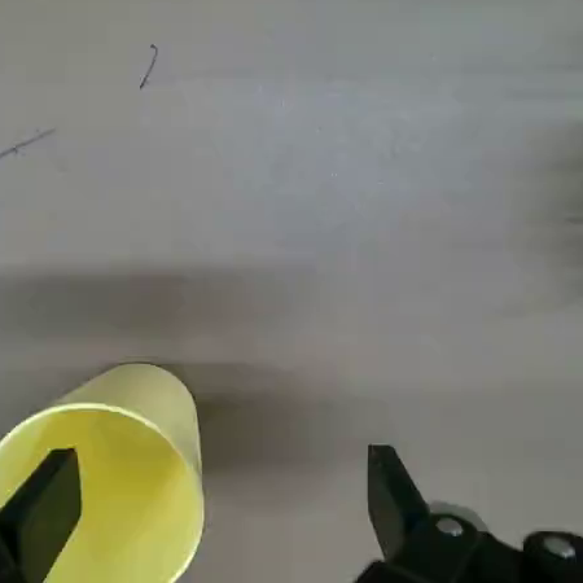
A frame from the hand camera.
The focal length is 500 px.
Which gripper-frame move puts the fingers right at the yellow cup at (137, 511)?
left 4.1 centimeters, down 5.0 centimeters and forward 4.7 centimeters
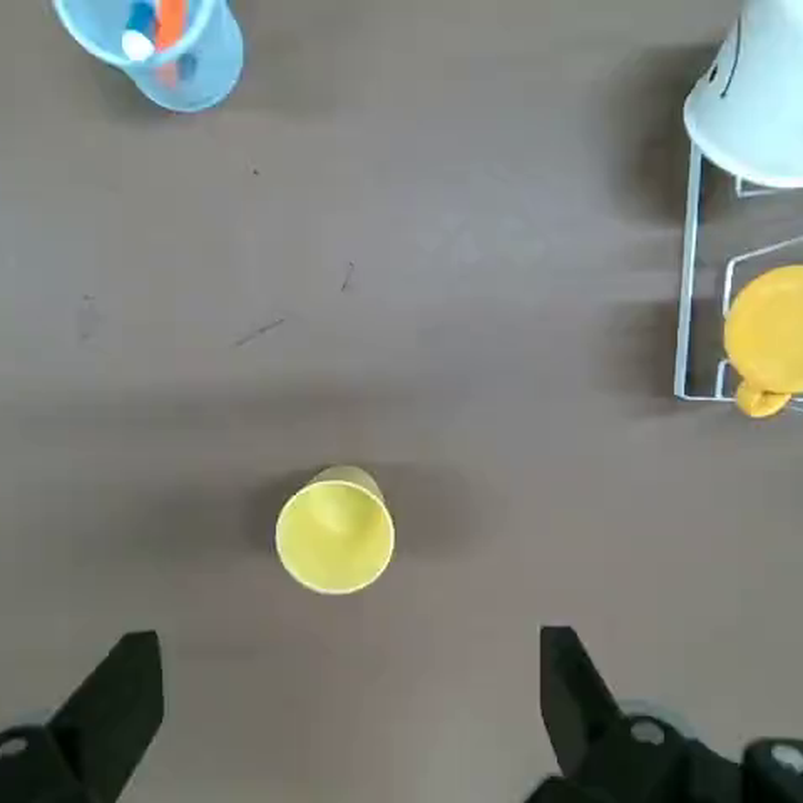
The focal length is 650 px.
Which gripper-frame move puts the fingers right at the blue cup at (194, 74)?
left 11.5 centimeters, up 23.0 centimeters and forward 27.3 centimeters
